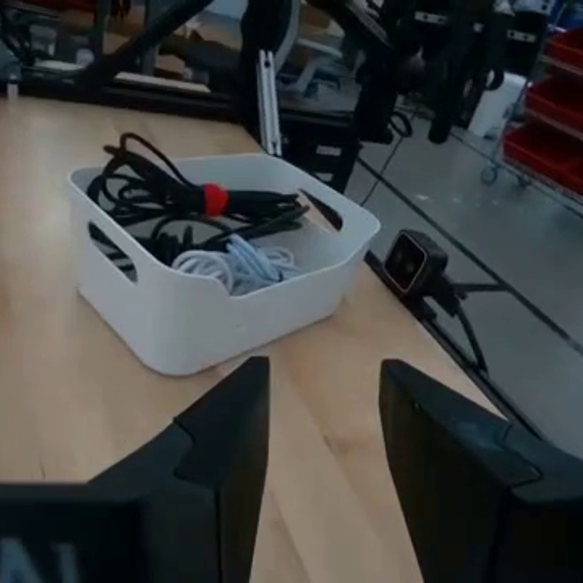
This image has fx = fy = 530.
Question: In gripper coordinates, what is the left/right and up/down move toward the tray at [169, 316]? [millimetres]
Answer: 78 millimetres left / 60 millimetres down.

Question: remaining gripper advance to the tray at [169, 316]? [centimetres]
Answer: 18.5 centimetres.

